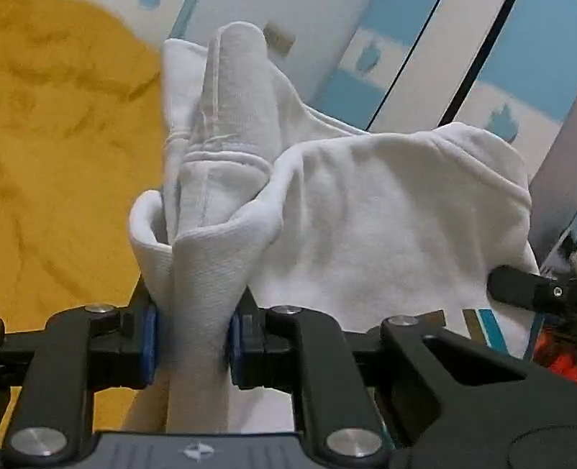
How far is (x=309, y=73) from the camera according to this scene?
231.8 centimetres

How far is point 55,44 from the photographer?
123.5cm

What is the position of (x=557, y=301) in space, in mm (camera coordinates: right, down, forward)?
(172, 47, 308)

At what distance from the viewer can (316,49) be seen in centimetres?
227.2

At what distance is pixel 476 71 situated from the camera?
1747 mm

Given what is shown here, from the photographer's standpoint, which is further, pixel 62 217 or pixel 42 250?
pixel 62 217

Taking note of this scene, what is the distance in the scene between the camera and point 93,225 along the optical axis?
0.688 metres

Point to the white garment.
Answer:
[375, 225]

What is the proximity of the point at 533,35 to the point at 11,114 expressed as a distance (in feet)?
5.231

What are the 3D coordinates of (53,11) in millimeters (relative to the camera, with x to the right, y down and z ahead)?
(-653, -624, 1298)

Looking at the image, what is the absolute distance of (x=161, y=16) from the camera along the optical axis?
1.827 meters

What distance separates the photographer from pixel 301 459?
0.212ft

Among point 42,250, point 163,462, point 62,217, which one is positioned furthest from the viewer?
point 62,217

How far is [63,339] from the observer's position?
8.9cm

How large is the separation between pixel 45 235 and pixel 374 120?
1.708 m

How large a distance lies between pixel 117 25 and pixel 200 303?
1.610 m

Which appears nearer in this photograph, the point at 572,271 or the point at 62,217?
the point at 62,217

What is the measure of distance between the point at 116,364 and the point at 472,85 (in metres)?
1.870
